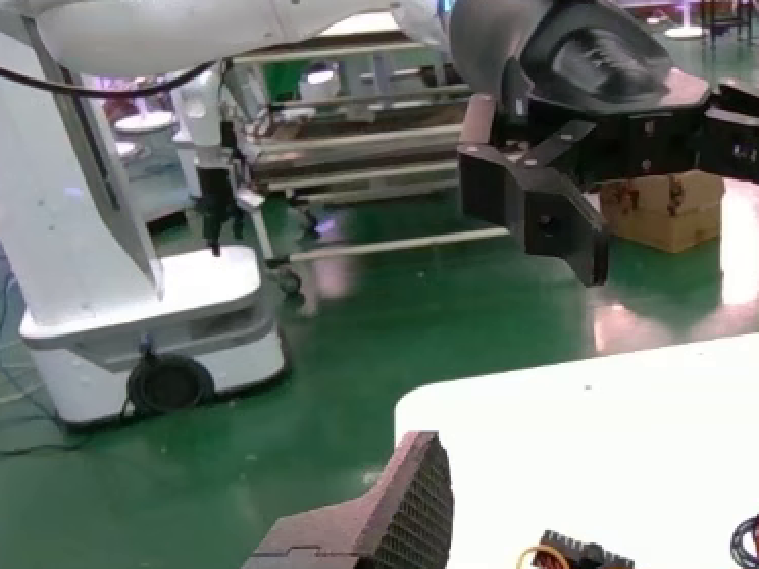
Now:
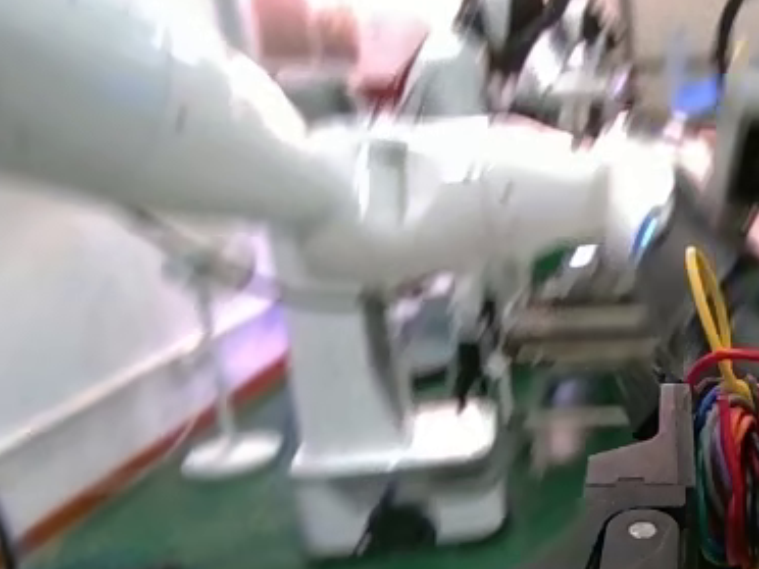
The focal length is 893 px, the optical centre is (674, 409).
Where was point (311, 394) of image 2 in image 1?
[21, 248]
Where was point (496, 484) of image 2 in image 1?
[270, 330]
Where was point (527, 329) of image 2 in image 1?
[273, 159]
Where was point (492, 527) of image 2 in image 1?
[272, 375]
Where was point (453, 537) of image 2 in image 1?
[231, 390]
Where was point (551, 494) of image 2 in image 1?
[327, 336]
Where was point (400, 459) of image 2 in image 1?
[156, 310]
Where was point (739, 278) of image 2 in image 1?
[552, 23]
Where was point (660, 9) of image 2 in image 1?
out of view
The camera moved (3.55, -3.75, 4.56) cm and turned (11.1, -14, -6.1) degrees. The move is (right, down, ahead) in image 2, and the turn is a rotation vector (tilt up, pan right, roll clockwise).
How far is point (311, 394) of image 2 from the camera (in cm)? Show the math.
Match in image 1: (21, 248)
Lens distortion: too large to triangulate
Depth ≈ 246.3 cm
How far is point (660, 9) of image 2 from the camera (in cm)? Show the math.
Match in image 1: out of view, so can't triangulate
Depth ≈ 736.0 cm
